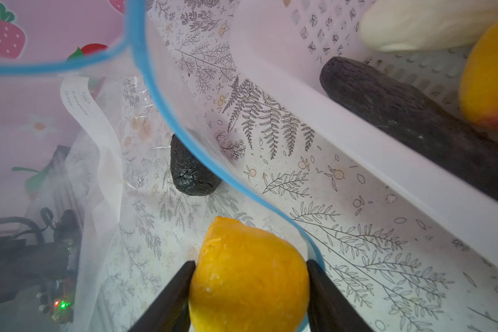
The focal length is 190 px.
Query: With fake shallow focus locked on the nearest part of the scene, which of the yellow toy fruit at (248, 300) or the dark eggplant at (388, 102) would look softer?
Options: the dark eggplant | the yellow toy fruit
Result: the dark eggplant
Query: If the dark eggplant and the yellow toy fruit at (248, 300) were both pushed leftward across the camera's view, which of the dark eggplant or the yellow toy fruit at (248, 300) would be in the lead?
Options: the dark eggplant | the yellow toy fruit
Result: the yellow toy fruit
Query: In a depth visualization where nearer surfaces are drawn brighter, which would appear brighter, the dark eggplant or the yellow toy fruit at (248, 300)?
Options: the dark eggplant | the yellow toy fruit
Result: the yellow toy fruit
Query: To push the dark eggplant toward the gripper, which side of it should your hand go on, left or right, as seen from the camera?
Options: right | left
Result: right
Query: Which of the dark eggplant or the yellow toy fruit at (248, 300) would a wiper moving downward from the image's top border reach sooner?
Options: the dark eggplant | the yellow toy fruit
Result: the dark eggplant
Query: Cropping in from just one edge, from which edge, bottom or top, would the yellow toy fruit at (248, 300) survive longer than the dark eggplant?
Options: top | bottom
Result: top
